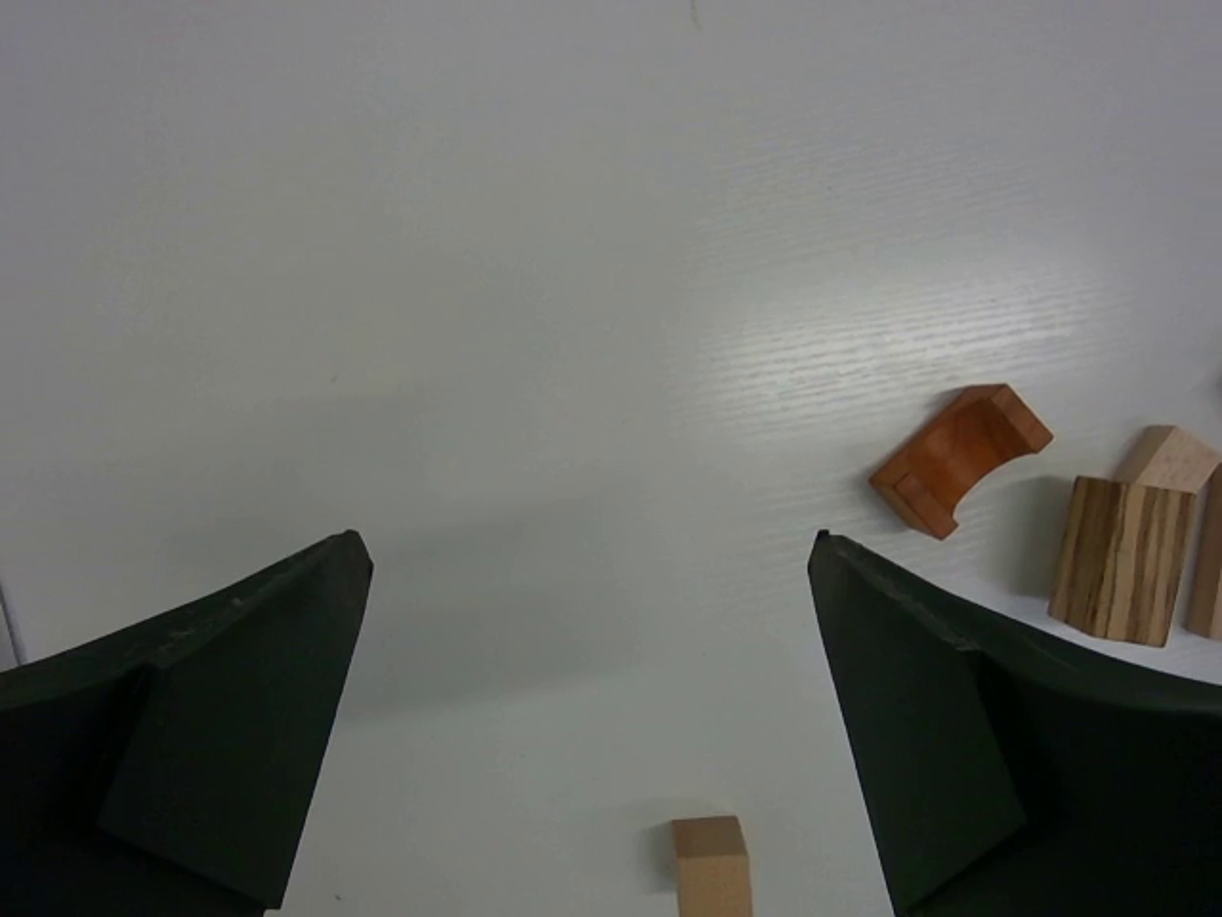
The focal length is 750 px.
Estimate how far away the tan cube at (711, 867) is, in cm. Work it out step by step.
True size ~ 2.9 cm
Edge pixels: (676, 870), (749, 865)
Size in pixels = sqrt((749 - 676)**2 + (870 - 865)**2) = 73 px
Depth = focal length * true size / size in pixels = 750 * 2.9 / 73 = 29.8 cm
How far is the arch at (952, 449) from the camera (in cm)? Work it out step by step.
True size ~ 3.1 cm
Edge pixels: (926, 420), (980, 480)
Size in pixels = sqrt((980 - 926)**2 + (480 - 420)**2) = 81 px
Depth = focal length * true size / size in pixels = 750 * 3.1 / 81 = 28.7 cm
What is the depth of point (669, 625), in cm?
31.7
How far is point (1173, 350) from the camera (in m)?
0.31
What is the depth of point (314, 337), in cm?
30.8
